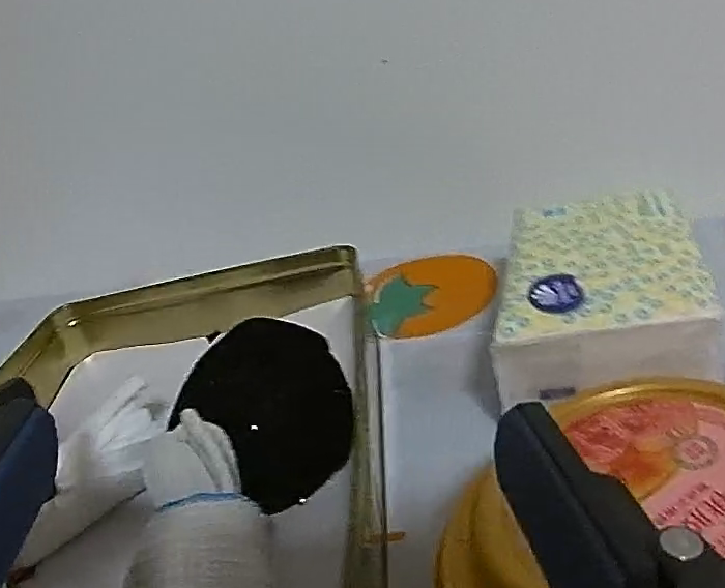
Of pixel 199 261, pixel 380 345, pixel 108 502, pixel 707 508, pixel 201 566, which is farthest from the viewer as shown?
pixel 199 261

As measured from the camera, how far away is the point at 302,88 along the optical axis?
398 millimetres

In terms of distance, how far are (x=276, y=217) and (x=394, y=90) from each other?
0.420ft

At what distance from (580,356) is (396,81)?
226 mm

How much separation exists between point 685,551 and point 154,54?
16.81 inches

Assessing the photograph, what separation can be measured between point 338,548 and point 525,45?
0.293 meters

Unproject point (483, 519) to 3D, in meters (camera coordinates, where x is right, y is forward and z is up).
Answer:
(0.032, 0.157, -0.058)

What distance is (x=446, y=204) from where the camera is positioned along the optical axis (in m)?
0.419

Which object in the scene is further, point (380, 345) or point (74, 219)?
point (74, 219)

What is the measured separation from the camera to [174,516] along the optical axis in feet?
0.609

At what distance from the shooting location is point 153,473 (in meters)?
0.225

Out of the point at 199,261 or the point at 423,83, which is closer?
the point at 423,83

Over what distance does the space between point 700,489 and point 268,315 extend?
0.875 ft

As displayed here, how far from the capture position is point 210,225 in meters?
0.467

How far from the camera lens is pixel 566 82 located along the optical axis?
361 mm

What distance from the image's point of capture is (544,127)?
1.244ft

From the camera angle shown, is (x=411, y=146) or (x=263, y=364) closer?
(x=263, y=364)

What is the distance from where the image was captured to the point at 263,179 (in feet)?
1.441

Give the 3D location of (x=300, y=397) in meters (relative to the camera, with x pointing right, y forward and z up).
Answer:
(-0.023, 0.242, -0.039)

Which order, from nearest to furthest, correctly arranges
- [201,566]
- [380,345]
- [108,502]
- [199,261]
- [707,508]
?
[707,508] < [201,566] < [108,502] < [380,345] < [199,261]

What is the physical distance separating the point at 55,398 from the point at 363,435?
22.3cm

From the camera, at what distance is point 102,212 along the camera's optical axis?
48.3cm

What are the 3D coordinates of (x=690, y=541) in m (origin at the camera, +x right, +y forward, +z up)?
(0.047, 0.077, -0.035)
